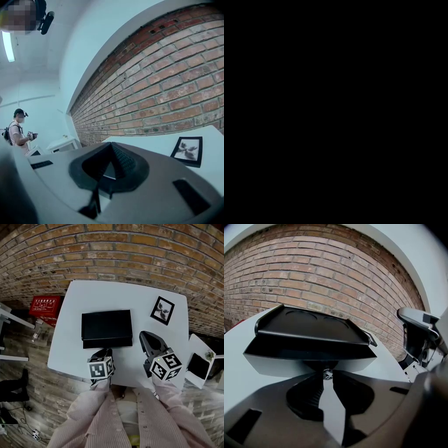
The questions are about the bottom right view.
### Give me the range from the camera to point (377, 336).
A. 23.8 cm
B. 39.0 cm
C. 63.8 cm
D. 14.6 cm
C.

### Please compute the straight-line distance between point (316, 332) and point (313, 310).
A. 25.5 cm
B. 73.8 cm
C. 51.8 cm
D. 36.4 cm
D.

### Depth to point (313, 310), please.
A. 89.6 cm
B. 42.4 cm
B.

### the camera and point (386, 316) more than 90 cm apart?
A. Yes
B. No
B.

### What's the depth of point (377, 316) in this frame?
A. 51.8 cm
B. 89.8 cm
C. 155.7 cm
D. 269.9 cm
A.

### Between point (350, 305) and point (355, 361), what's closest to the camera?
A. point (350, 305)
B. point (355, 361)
B.

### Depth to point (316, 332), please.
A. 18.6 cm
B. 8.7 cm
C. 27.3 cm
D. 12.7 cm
D.

